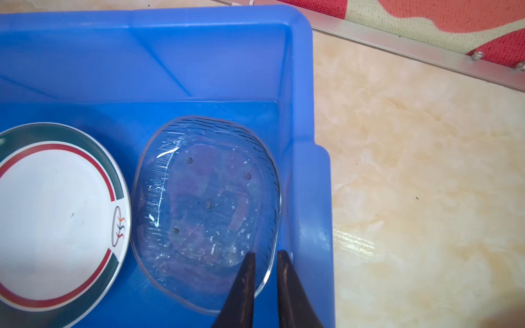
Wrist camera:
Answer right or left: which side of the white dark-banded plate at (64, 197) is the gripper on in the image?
Right.
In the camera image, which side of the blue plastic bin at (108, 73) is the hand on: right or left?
Right.
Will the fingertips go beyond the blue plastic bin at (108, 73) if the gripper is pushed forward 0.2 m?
Yep.
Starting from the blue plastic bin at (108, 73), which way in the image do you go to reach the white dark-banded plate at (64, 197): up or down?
Down.
